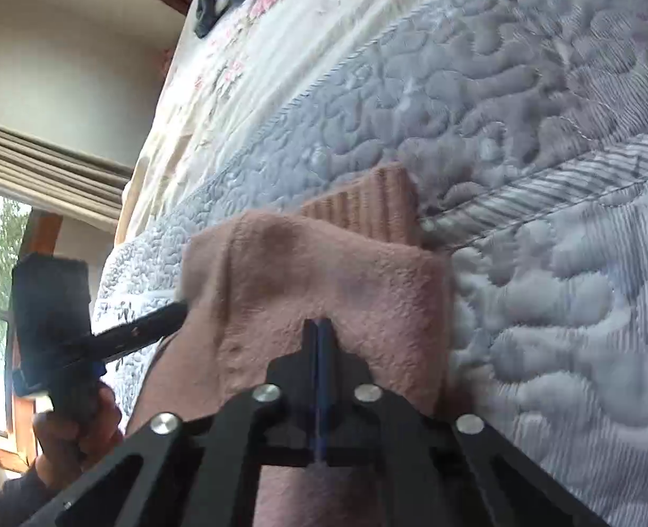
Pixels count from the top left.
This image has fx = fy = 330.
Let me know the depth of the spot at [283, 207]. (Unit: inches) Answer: The depth is 9.9 in.
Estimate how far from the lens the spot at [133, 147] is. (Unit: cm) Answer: Its depth is about 154.0 cm.
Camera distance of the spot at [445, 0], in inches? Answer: That's 6.0 in.
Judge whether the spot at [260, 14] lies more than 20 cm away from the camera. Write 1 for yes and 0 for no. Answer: 1
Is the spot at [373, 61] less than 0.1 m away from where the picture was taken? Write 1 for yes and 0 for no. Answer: 0
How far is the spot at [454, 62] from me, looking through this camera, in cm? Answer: 14.1 cm or so.
